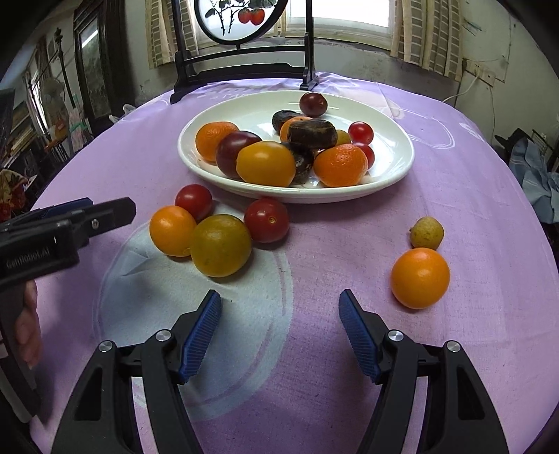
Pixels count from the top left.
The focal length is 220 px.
lens-to-tan fruit at (x=426, y=233) distance: 0.128 m
the surface at (x=343, y=292) distance from lens: 0.113 m
camera-to-orange fruit at (x=172, y=231) distance: 0.126 m
range offset the round painted screen at (x=241, y=66) behind the surface at (x=303, y=389): 0.304 m
farther item, the surface at (x=253, y=107) vs the white plate at (x=402, y=168): the surface at (x=253, y=107)
the surface at (x=373, y=300) distance from viewpoint: 0.121 m
the surface at (x=295, y=65) observed depth: 0.820 m
